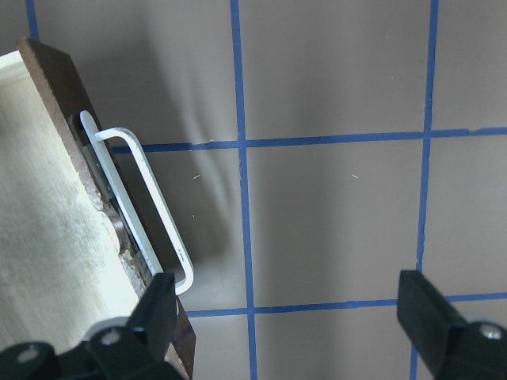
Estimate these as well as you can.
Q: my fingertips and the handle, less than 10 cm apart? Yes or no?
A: no
